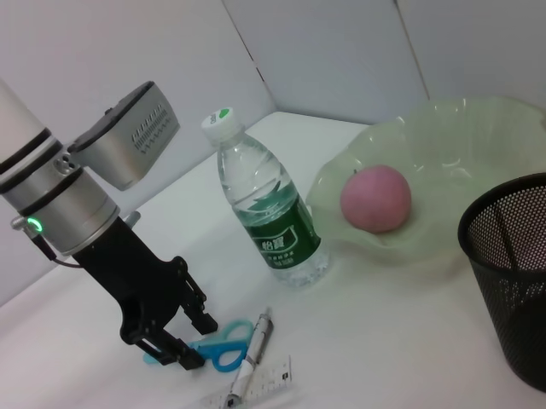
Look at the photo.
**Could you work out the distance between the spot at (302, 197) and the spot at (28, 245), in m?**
0.446m.

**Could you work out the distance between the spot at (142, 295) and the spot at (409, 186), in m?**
0.289m.

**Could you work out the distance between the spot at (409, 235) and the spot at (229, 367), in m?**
0.200m.

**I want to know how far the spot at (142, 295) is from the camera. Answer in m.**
0.409m.

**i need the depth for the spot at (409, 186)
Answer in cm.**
53.6cm.

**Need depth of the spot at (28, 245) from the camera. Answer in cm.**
79.3cm.

